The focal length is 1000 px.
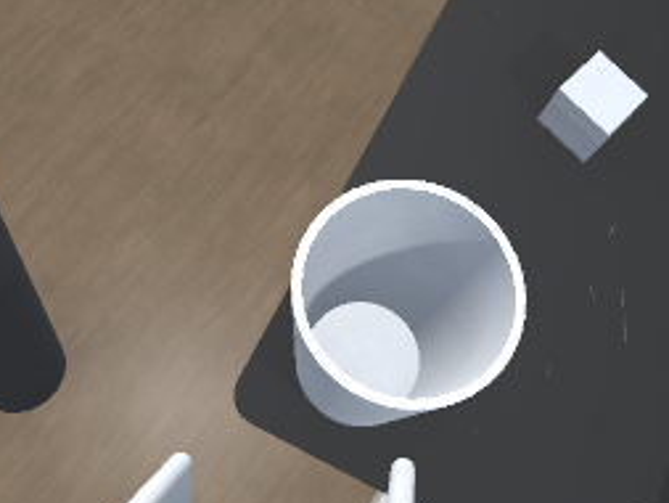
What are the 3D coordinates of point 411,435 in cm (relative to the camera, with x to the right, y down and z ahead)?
(2.9, 6.8, 37.5)

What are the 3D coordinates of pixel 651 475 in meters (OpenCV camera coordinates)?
(0.122, 0.086, 0.382)

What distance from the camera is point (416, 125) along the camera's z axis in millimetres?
418

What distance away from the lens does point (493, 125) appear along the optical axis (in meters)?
0.423

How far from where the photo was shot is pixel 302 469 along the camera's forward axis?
3.345ft

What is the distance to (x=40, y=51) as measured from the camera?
1131 millimetres

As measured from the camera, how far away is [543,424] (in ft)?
1.256

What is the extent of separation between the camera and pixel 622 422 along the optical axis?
388 millimetres

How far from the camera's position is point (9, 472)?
983mm

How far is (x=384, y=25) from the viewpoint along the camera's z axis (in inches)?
47.46
